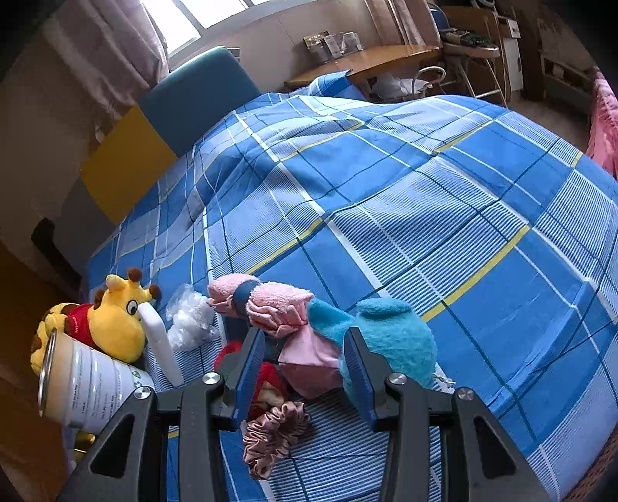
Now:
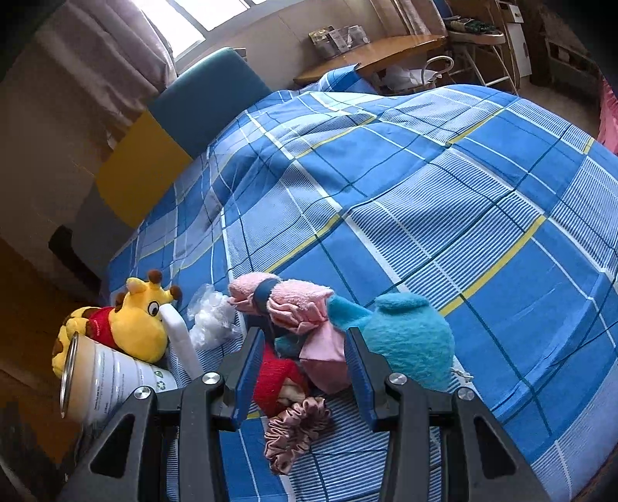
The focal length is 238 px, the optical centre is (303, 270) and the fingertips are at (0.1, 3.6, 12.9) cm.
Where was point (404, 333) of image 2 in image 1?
[387, 339]
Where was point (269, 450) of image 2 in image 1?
[248, 454]
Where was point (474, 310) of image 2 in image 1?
[456, 317]
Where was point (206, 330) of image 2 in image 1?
[185, 331]
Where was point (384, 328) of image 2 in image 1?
[366, 333]
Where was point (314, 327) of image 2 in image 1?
[294, 330]
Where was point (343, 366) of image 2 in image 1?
[325, 370]
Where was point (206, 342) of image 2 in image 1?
[184, 343]
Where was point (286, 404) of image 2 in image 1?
[265, 408]
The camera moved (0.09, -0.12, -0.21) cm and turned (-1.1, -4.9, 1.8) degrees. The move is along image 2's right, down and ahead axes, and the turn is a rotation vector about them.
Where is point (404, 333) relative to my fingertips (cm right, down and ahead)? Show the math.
Match in image 1: (387, 339)
Lens distortion: small
Without the rotation = (387, 339) rotated by (1.1, 4.9, -1.8) degrees = (412, 333)
Disparity in x = 412 − 404 = 8 px, too small to triangulate
Estimated depth ≈ 11.0 cm
Right of the camera ≈ 5.1 cm
Down from the camera ≈ 3.2 cm
Offset = (right, down, depth) − fingertips = (5.1, 3.2, 11.0) − (0.1, 3.6, 12.9) = (5.0, -0.4, -1.9) cm
Between the fingers? no
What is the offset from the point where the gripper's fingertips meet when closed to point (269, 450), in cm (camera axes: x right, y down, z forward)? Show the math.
Match in image 1: (248, 454)
Lens distortion: too large to triangulate
Estimated depth ≈ 13.1 cm
Right of the camera ≈ -2.4 cm
Down from the camera ≈ 12.7 cm
Offset = (right, down, depth) − fingertips = (-2.4, 12.7, 13.1) − (0.1, 3.6, 12.9) = (-2.5, 9.1, 0.2) cm
Between the fingers? no
